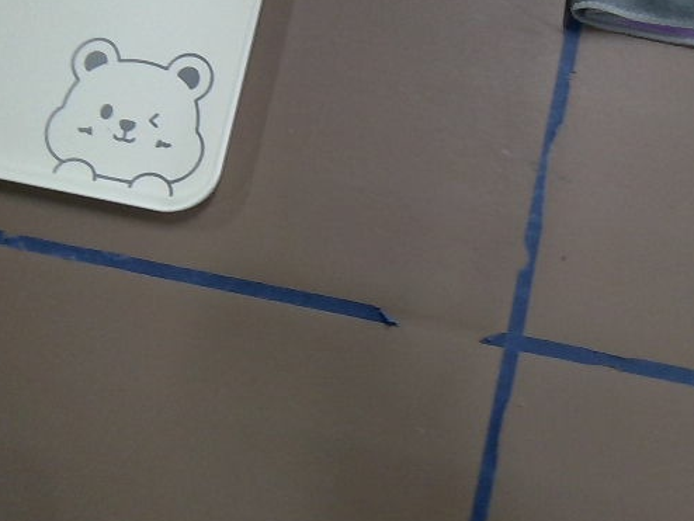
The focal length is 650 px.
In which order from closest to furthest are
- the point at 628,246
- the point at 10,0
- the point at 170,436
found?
the point at 628,246
the point at 170,436
the point at 10,0

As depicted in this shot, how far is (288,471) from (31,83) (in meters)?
0.317

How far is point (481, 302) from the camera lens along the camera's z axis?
0.407 m

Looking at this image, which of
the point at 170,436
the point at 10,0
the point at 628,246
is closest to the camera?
the point at 628,246

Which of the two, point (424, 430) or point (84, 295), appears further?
point (84, 295)

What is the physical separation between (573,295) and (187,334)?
0.248m

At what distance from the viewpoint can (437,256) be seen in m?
0.412

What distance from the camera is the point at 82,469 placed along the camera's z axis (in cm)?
43.2

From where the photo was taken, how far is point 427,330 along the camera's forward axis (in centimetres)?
41.0

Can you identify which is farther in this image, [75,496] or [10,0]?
[10,0]

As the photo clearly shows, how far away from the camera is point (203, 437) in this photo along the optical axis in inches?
16.66

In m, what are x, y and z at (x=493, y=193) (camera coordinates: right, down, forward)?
(0.094, -0.043, 0.411)

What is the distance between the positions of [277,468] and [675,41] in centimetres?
37.1

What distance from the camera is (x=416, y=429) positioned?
406 millimetres

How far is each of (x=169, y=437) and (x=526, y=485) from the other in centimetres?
22.5

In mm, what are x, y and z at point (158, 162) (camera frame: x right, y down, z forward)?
(-126, -66, 441)

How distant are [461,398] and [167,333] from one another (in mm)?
193

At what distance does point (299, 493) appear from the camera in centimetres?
41.2

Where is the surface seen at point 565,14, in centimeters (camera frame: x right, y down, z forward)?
(14.3, -16.1, 41.4)

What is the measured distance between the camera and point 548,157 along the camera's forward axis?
408 mm

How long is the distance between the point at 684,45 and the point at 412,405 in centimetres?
28.8

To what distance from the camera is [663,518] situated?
1.255 ft

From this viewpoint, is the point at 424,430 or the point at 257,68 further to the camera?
the point at 257,68
